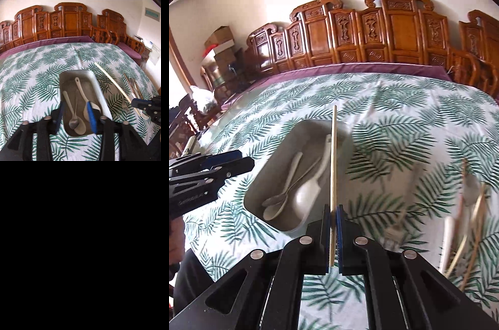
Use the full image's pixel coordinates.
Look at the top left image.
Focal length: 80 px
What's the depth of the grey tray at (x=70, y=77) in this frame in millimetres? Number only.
282
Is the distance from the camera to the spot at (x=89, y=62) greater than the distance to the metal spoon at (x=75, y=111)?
yes
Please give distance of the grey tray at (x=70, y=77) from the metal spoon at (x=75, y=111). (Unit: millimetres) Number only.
127
